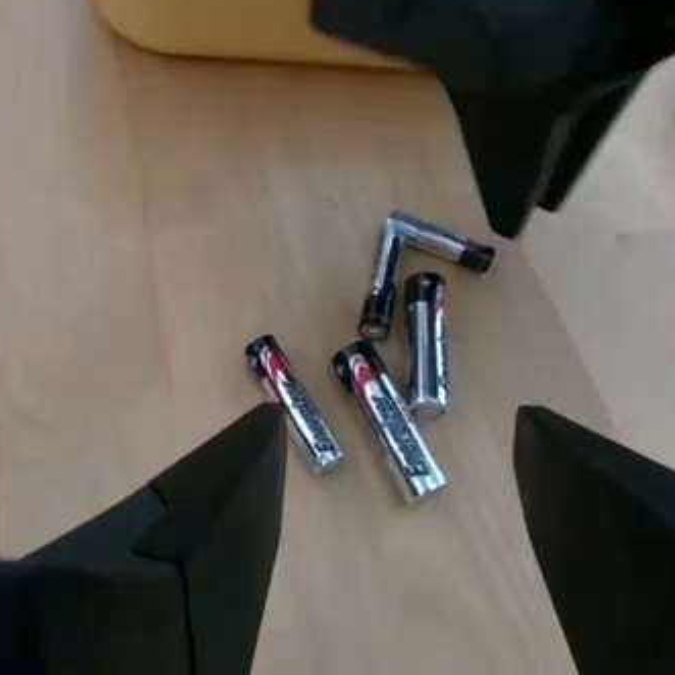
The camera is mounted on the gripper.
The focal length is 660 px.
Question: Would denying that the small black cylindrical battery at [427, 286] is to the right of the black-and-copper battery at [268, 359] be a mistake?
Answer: yes

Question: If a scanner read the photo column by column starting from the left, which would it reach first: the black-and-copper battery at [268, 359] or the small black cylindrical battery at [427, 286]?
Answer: the black-and-copper battery

